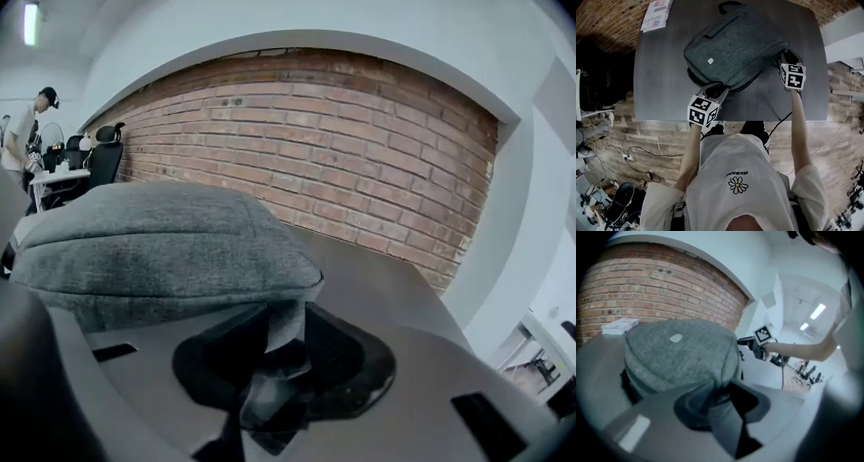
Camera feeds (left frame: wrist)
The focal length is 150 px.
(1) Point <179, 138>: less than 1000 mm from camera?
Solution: Yes.
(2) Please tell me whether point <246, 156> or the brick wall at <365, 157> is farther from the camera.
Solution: Point <246, 156>.
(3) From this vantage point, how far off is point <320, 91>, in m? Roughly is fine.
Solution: 0.42 m.
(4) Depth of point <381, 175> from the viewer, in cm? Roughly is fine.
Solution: 45 cm.
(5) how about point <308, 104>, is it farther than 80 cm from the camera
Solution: No.
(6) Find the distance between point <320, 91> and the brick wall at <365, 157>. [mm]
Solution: 280 mm.
